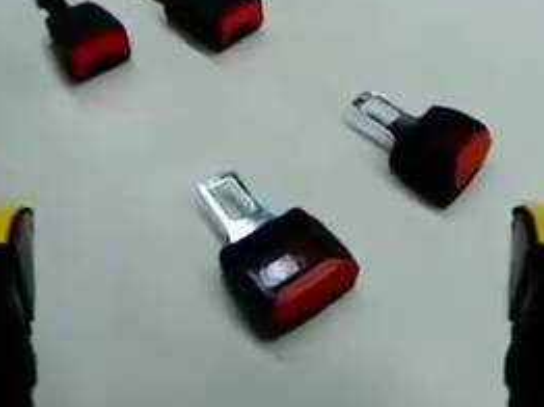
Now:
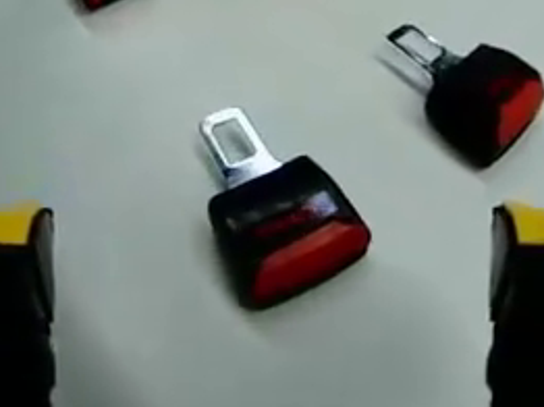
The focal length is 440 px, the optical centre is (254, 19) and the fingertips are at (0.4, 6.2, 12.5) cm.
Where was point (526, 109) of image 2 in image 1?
[476, 156]
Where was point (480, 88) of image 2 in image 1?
[436, 142]
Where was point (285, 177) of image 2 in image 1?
[282, 226]
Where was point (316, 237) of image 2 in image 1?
[315, 273]
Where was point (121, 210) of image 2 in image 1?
[134, 267]
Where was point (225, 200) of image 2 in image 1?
[233, 250]
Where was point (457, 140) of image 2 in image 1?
[419, 186]
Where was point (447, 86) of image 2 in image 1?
[407, 142]
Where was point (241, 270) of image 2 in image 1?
[252, 308]
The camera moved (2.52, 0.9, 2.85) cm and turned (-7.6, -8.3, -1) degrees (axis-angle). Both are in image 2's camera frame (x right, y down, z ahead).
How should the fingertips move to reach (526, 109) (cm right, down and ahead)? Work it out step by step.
Same point in image 1: (476, 156)
Lens distortion: too large to triangulate
Depth by eye ≈ 16.5 cm
Right of the camera ≈ 12.1 cm
Down from the camera ≈ 4.0 cm
Offset = (right, down, depth) − fingertips = (12.1, 4.0, 16.5) − (0.4, 6.2, 12.5) = (11.7, -2.2, 4.0) cm
Between the fingers? no
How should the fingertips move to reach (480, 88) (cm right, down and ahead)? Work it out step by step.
Same point in image 1: (436, 142)
Lens distortion: too large to triangulate
Depth by eye ≈ 16.9 cm
Right of the camera ≈ 9.7 cm
Down from the camera ≈ 2.9 cm
Offset = (right, down, depth) − fingertips = (9.7, 2.9, 16.9) − (0.4, 6.2, 12.5) = (9.3, -3.3, 4.4) cm
Between the fingers? no
